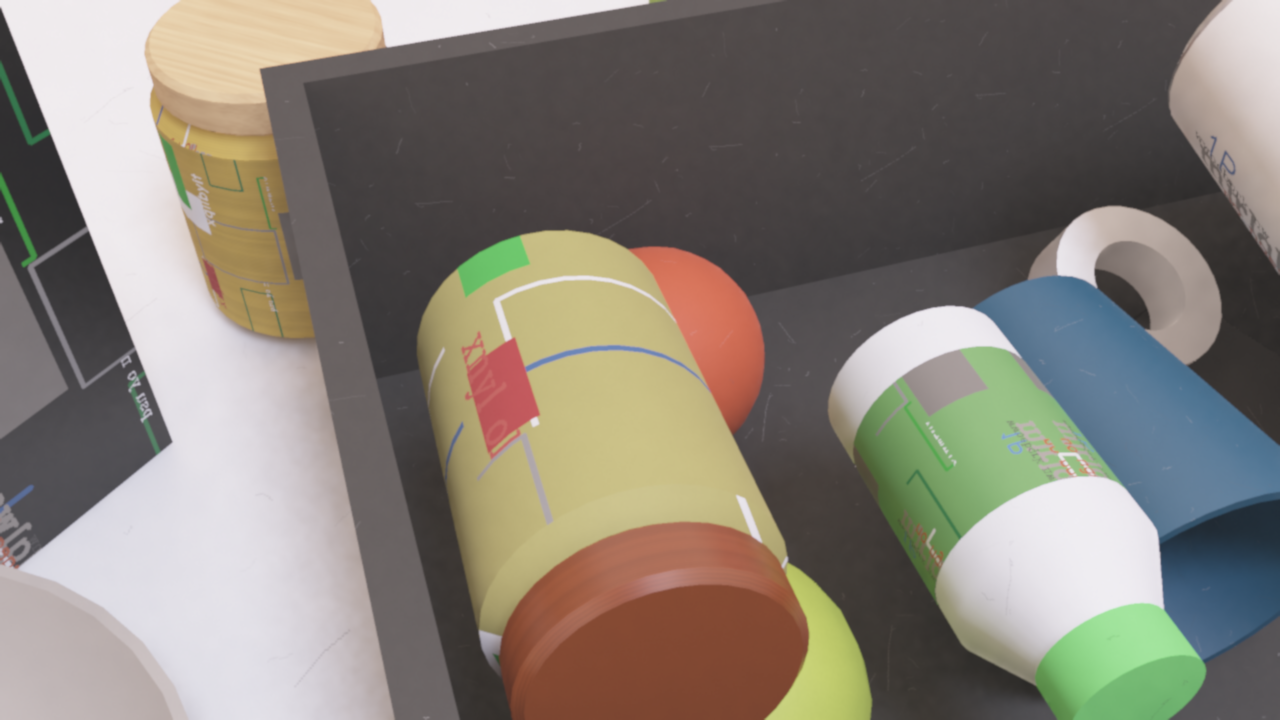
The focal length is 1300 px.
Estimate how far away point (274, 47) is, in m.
0.392
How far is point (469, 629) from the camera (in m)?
0.366
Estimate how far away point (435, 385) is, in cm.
28.1
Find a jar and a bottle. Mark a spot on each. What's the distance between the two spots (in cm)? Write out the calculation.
Jar: pixel (601, 494), depth ≈ 22.8 cm
Bottle: pixel (1013, 518), depth ≈ 26.7 cm
Offset in the image plane ≈ 8.4 cm
Depth offset = 26.7 - 22.8 = 3.9 cm
Distance = √(offset in the image plane² + depth offset²) = √(8.4² + 3.9²) = 9.3 cm
